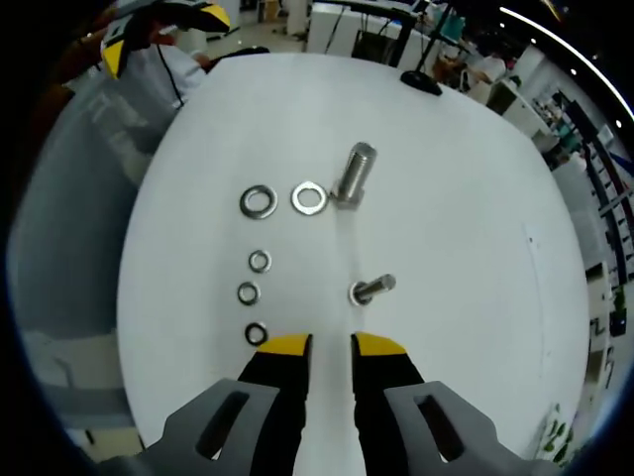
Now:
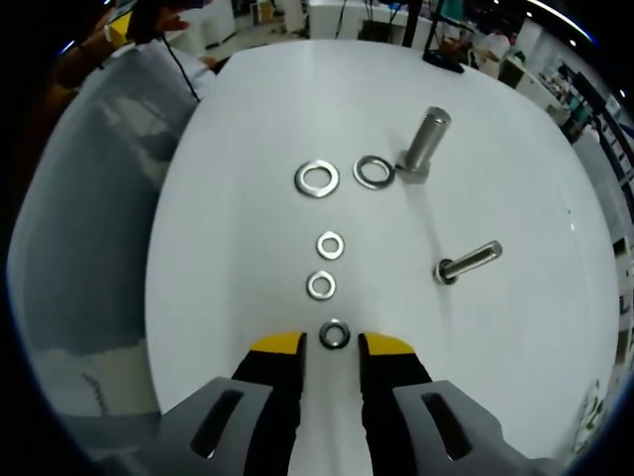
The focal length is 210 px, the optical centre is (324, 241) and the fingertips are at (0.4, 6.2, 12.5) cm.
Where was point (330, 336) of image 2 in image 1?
[252, 335]
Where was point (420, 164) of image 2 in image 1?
[352, 193]
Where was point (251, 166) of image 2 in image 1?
[209, 185]
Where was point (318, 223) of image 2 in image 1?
[254, 241]
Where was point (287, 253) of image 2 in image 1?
[227, 264]
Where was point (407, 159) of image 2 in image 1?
[340, 188]
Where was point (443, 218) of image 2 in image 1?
[368, 244]
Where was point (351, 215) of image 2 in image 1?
[283, 237]
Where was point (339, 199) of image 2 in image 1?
[274, 222]
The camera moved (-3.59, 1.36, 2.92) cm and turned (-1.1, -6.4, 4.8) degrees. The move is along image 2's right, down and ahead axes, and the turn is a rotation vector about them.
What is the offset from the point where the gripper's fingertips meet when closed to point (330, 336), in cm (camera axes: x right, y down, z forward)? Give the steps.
Same point in image 1: (252, 335)
Lens distortion: too large to triangulate
Estimated depth ≈ 12.1 cm
Right of the camera ≈ 0.4 cm
Down from the camera ≈ 5.9 cm
Offset = (right, down, depth) - fingertips = (0.4, 5.9, 12.1) - (0.4, 6.2, 12.5) = (0.0, -0.3, -0.4) cm
Between the fingers? yes
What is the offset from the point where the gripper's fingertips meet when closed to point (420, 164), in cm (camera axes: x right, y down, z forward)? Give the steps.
Same point in image 1: (352, 193)
Lens distortion: too large to triangulate
Estimated depth ≈ 14.6 cm
Right of the camera ≈ 7.6 cm
Down from the camera ≈ -6.1 cm
Offset = (right, down, depth) - fingertips = (7.6, -6.1, 14.6) - (0.4, 6.2, 12.5) = (7.2, -12.3, 2.1) cm
Between the fingers? no
